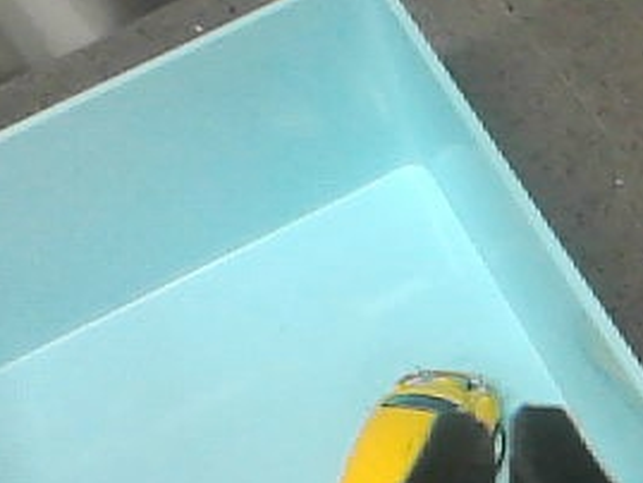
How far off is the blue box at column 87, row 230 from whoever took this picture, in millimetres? 460 millimetres
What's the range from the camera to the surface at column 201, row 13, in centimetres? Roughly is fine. 61 centimetres
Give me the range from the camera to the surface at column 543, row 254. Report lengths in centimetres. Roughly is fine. 33 centimetres
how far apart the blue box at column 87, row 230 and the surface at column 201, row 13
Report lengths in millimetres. 191 millimetres
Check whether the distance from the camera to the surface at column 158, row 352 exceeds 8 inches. yes
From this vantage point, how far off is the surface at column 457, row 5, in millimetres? 561 millimetres
